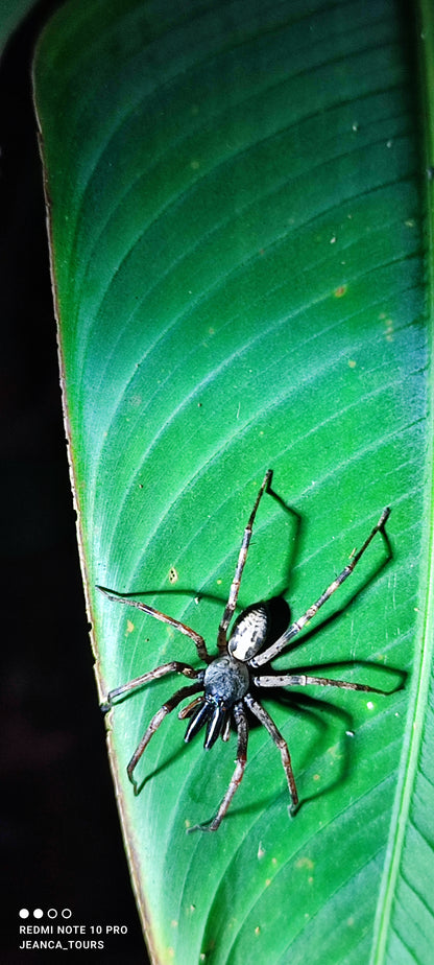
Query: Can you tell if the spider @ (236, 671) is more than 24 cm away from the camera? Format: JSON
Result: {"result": false}
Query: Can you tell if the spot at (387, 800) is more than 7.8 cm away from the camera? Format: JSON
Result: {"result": true}
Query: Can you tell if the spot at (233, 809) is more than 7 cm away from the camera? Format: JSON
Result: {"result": true}
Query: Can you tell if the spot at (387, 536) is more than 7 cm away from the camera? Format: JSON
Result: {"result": true}
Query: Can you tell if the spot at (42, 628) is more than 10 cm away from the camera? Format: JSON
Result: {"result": true}
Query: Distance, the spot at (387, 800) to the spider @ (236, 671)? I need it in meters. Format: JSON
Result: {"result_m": 0.042}
